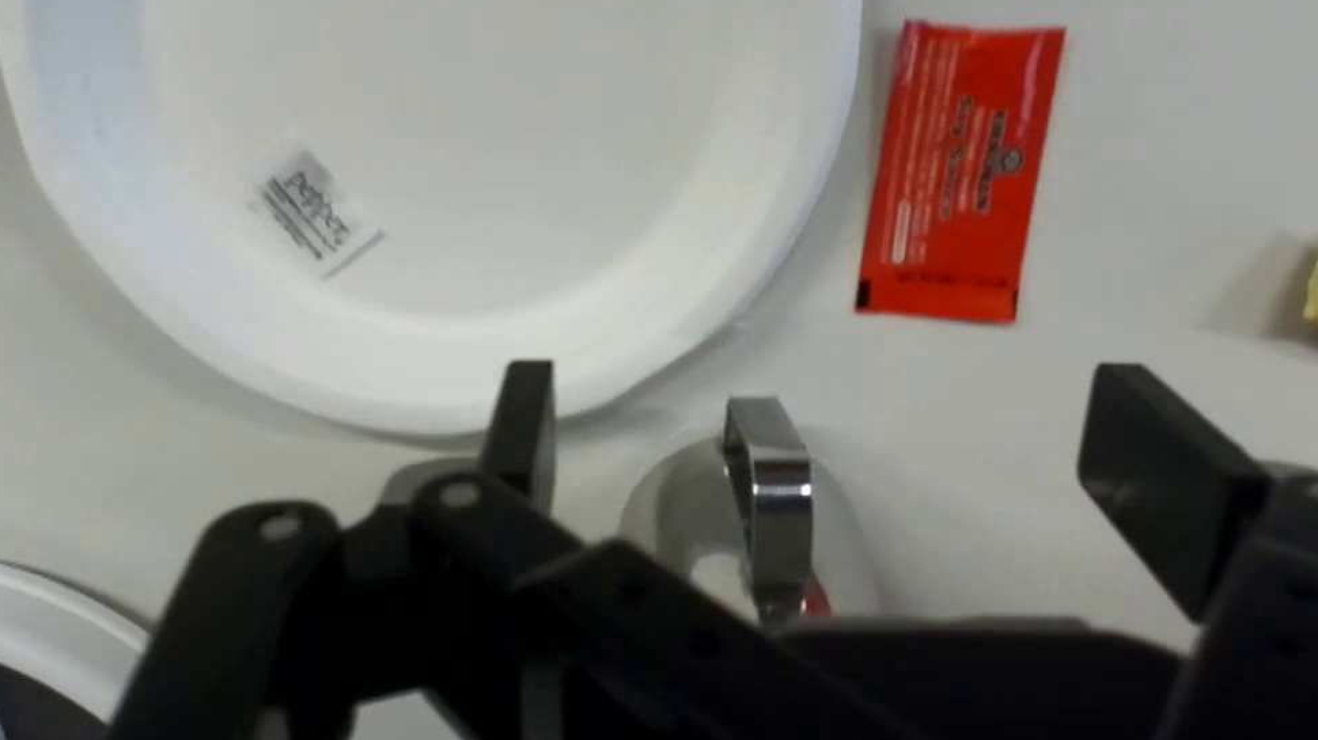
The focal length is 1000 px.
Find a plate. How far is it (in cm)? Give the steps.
Position in the image: (434, 112)
Edge pixels: (15, 112), (847, 112)
Size in the image = 847 - 15 = 832 px
Real size ≈ 21.9 cm
Distance = focal length * real size / size in the image = 1000 * 21.9 / 832 = 26.3 cm
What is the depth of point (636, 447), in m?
0.315
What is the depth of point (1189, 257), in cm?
29.8
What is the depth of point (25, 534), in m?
0.323
